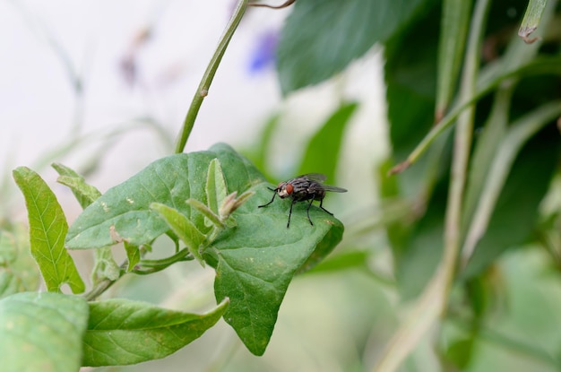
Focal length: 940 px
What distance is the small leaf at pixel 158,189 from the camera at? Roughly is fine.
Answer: 12 centimetres
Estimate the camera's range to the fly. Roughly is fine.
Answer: 14 centimetres
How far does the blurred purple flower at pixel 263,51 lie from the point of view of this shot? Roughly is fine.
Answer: 28 centimetres
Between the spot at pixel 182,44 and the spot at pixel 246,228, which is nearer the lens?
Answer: the spot at pixel 246,228
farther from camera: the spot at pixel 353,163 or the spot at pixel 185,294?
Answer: the spot at pixel 353,163
